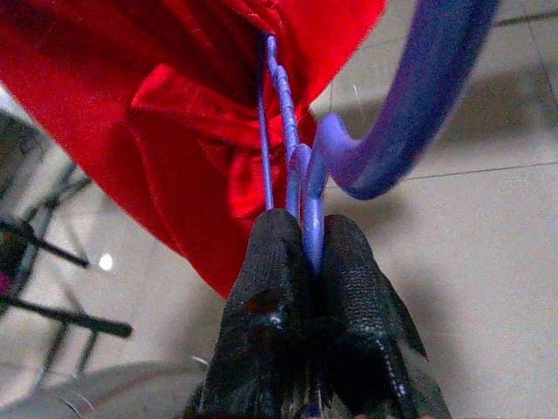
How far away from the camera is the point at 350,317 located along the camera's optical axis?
0.194 ft

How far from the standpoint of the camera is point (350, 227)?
0.267ft

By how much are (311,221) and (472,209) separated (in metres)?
0.813

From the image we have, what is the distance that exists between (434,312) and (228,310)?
0.754m

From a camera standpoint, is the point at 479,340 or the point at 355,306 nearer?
the point at 355,306

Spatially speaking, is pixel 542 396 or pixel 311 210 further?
pixel 542 396

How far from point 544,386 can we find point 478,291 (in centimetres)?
17.8

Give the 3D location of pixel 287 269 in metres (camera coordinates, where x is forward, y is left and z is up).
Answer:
(0.065, -0.001, -0.012)

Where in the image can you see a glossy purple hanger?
(409, 114)

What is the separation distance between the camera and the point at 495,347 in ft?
2.122

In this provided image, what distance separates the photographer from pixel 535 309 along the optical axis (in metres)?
0.647

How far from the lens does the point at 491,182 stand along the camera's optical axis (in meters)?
0.782

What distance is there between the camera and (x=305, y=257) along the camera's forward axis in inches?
2.94

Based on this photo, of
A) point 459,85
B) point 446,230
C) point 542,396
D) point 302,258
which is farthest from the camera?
point 446,230

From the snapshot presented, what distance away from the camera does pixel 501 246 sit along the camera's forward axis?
28.21 inches

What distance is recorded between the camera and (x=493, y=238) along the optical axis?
729 millimetres

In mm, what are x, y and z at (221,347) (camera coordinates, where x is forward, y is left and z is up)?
(60, 10, -24)

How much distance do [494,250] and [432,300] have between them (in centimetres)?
16.7
